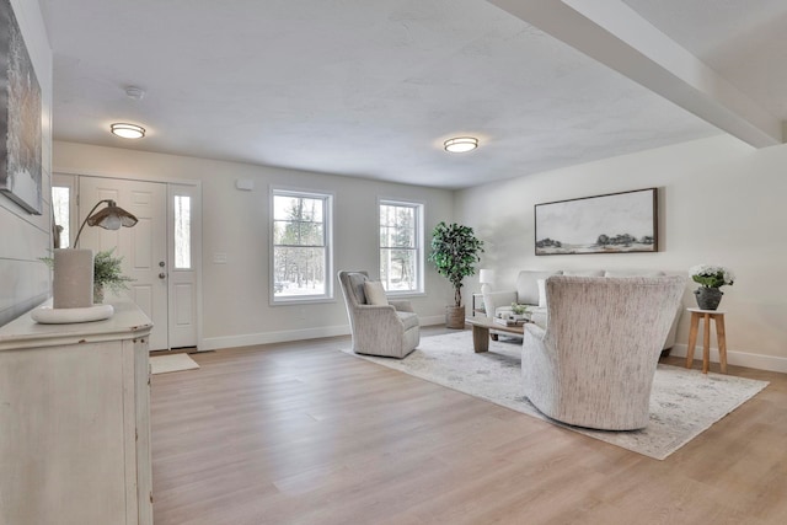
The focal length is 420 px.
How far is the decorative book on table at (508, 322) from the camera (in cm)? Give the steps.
Edges: (495, 322), (528, 322)
Physical size: about 35.4 cm
Apparent size = 528 - 495 = 33 px
Distance from the camera = focal length * physical size / apparent size = 420 * 35.4 / 33 = 450.5 cm
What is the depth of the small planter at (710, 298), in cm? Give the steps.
Edges: (694, 293), (723, 293)
Physical size: about 28.1 cm
Apparent size = 723 - 694 = 29 px
Distance from the camera = focal length * physical size / apparent size = 420 * 28.1 / 29 = 407.0 cm
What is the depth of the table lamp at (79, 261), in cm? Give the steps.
Edges: (114, 201), (55, 309)
Physical size: about 40.4 cm
Apparent size = sqrt((114 - 55)^2 + (309 - 201)^2) = 123 px
Distance from the camera = focal length * physical size / apparent size = 420 * 40.4 / 123 = 138.0 cm
